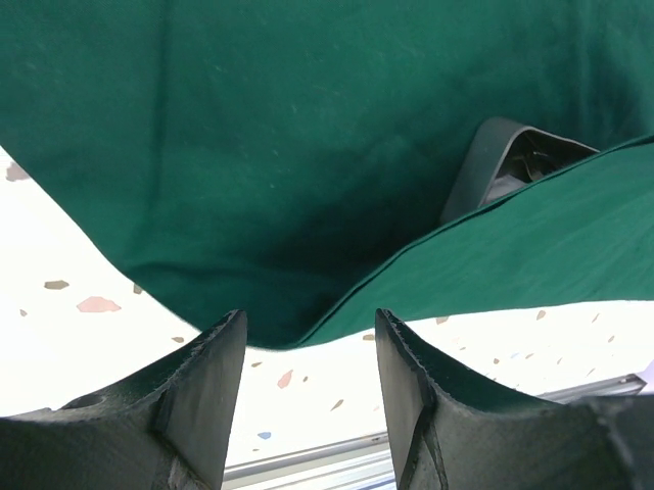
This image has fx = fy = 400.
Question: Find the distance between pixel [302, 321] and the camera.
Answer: ~0.256 metres

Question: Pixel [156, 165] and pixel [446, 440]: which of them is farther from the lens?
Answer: Pixel [156, 165]

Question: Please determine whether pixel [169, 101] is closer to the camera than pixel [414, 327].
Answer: Yes

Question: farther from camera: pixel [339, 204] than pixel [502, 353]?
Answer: No

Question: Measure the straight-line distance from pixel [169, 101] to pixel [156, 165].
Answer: ~0.030 metres

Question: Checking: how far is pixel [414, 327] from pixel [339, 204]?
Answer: ~0.149 metres

